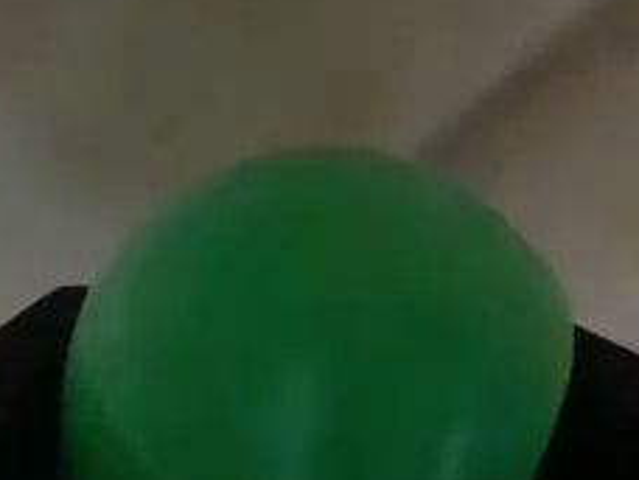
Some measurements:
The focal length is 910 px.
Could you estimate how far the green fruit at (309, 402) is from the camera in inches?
2.8
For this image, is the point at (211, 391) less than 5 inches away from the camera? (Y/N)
Y
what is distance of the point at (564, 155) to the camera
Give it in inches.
5.1
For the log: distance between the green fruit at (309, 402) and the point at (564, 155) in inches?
2.8
